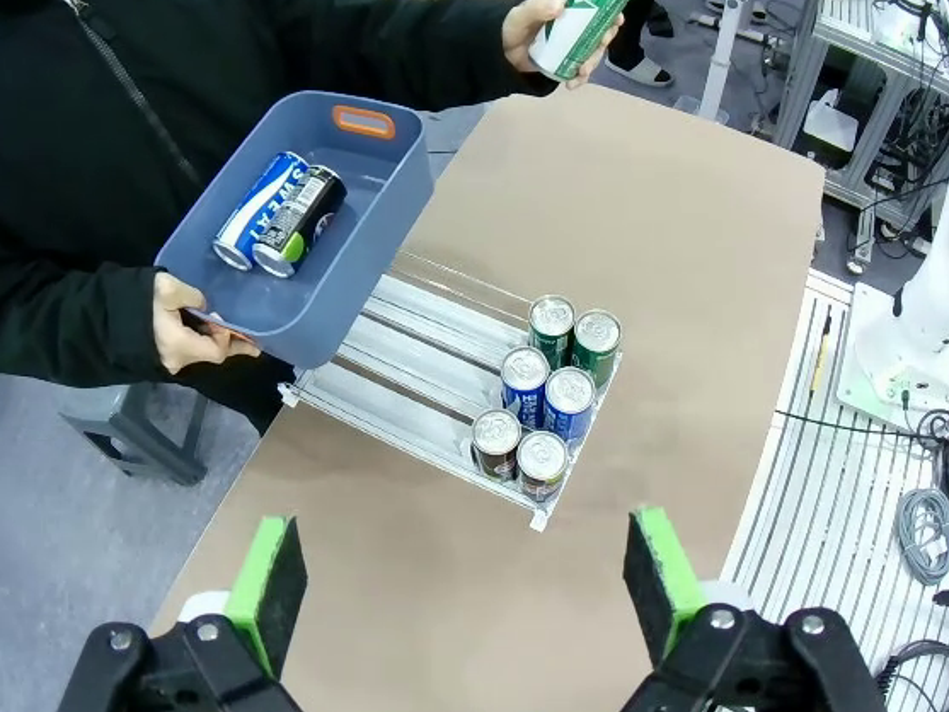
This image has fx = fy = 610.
If the blue bin near [299, 319] were nudged toward the picture's centre line, which way would it travel, left or right?
right

Does the blue bin near [299, 319] come before or after the image centre in a right-to-left scan?
after

